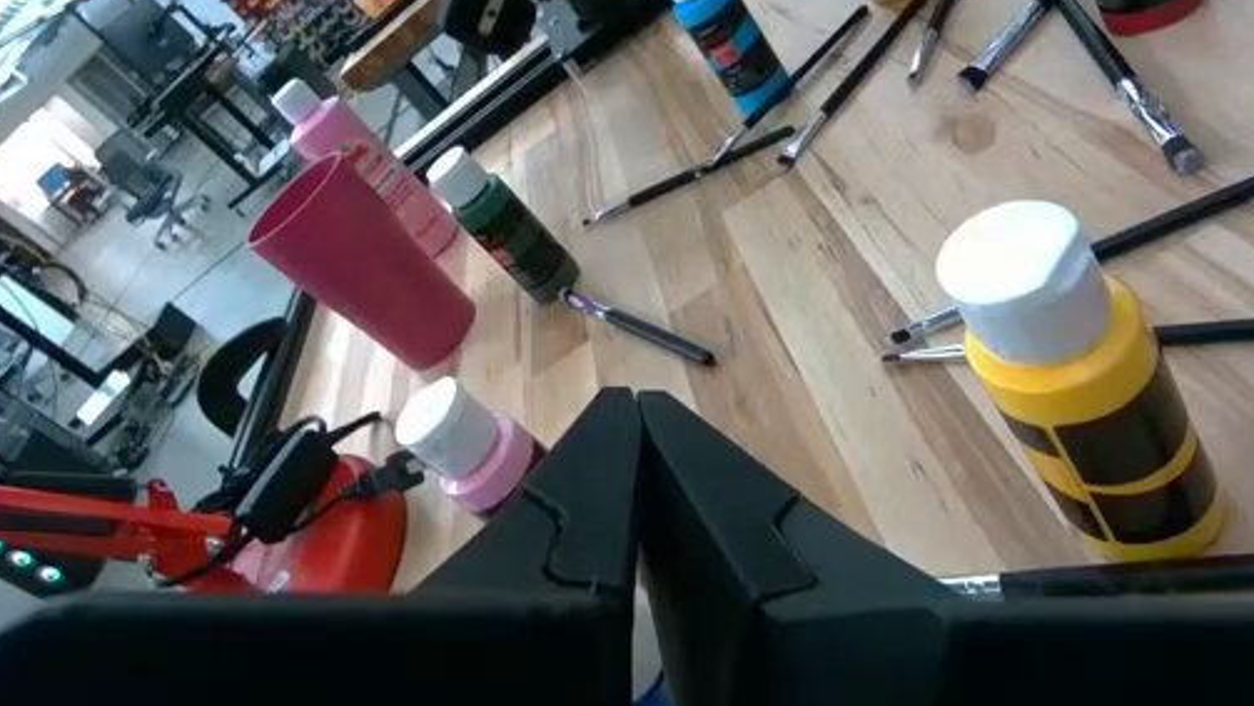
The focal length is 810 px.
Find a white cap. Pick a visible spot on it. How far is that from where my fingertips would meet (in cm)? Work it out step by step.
Where the fingertips would meet: at (646, 440), depth ≈ 11.0 cm
White cap: at (1023, 283), depth ≈ 15.1 cm
Forward = object depth - fingertip depth = 15.1 - 11.0 = 4.1 cm
Right of the fingertips ≈ 7.5 cm
Down from the fingertips ≈ -2.2 cm
Total distance = sqrt(forward^2 + right^2 + down^2) = sqrt(4.1^2 + 7.5^2 + (-2.2)^2) = 8.8 cm
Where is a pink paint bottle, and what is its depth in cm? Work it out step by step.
Position in the image: (474, 445)
Edge pixels: (436, 475), (490, 413)
Apparent span = sqrt((490 - 436)^2 + (475 - 413)^2) = 82 px
True span ≈ 2.7 cm
Depth = focal length * true span / apparent span = 810 * 2.7 / 82 = 26.7 cm
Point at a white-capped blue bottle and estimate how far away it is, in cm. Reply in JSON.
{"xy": [706, 3], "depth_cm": 43.2}
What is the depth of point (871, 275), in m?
0.317
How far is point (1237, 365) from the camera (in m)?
0.210
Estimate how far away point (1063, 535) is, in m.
0.210
